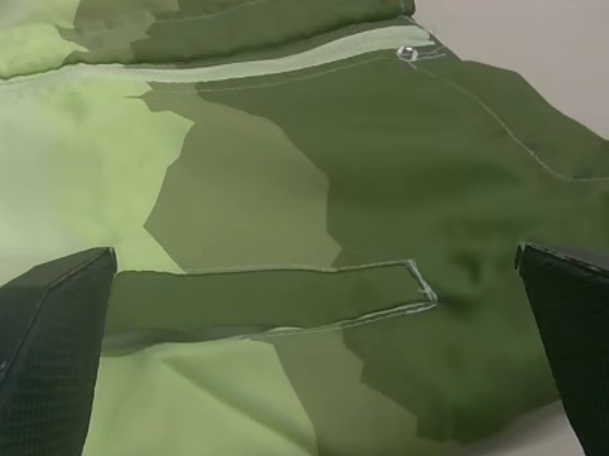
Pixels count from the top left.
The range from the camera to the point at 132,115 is 19.2 centimetres.
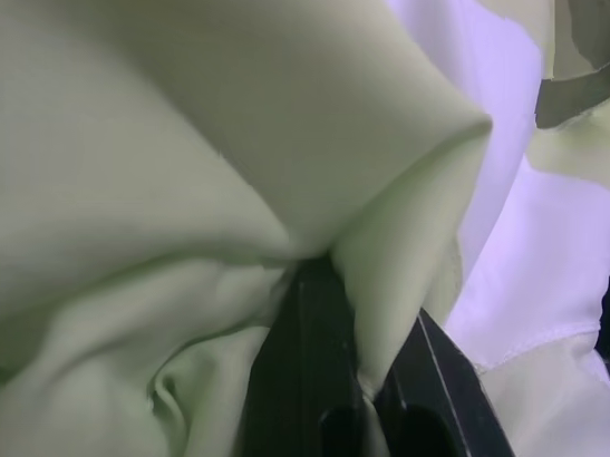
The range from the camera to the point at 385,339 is 6.5 centimetres.
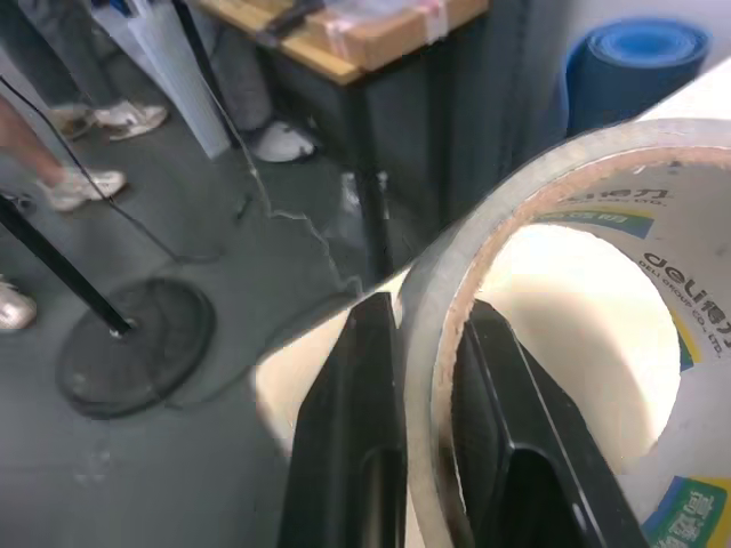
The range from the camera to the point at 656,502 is 11.0 centimetres.
